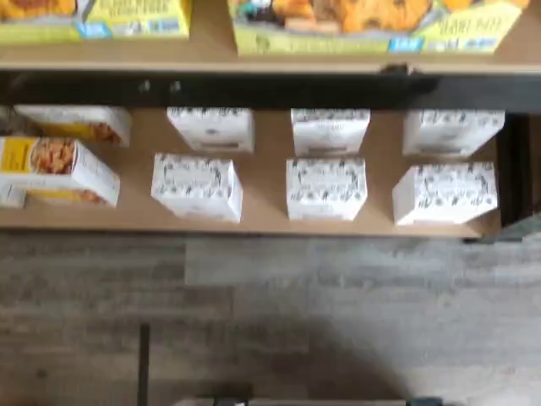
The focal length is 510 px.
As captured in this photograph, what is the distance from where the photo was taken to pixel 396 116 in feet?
3.217

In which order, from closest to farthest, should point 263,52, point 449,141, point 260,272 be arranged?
point 263,52 → point 449,141 → point 260,272

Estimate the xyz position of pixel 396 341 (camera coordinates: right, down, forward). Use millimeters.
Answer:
(225, 245, 972)

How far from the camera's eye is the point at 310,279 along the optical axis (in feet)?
3.300

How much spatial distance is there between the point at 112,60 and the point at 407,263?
2.605ft

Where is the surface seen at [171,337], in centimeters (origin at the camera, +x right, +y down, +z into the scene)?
(-20.8, 24.3, 99.7)

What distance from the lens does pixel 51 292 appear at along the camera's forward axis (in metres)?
1.029

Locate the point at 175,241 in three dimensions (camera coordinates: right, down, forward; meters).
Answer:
(-0.209, 0.059, 1.040)

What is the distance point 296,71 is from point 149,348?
31.71 inches

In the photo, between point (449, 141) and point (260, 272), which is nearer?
point (449, 141)

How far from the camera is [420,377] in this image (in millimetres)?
958

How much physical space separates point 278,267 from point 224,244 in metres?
0.121

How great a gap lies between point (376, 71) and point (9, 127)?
778mm

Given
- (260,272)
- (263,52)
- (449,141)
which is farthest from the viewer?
(260,272)

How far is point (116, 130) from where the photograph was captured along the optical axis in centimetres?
94.5

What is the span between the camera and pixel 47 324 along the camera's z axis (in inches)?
40.03

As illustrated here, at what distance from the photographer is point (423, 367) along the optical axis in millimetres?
961

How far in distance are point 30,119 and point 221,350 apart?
548 mm

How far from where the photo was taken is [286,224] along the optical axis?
95.3cm

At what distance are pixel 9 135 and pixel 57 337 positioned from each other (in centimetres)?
39.8

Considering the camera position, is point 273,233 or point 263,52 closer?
point 263,52

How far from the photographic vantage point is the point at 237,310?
1.001 m
